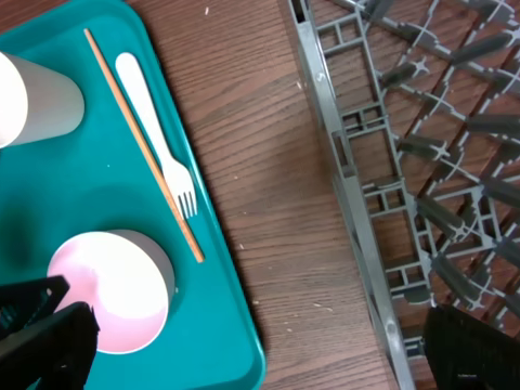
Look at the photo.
In this image, the teal tray @ 64,185 sits on the gripper's left.
The side offset from the fingertips to the cup @ 11,103 works out to 19 cm to the left.
In the gripper's forward direction, the gap from the tips to the teal tray @ 64,185 measures 25 cm.
